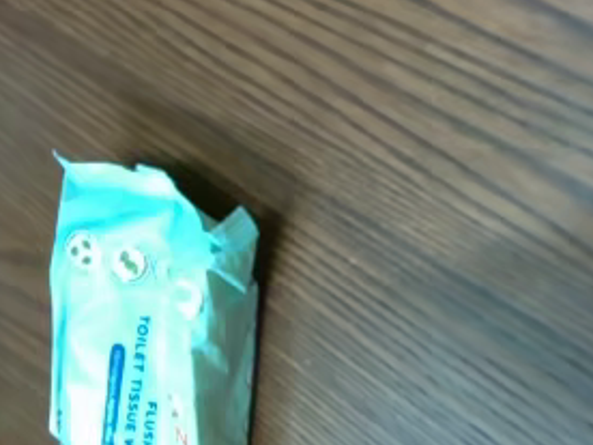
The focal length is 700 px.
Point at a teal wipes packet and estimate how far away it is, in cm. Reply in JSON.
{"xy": [153, 289], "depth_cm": 20.8}
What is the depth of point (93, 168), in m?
0.21
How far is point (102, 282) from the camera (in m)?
0.21
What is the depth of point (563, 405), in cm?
16.9
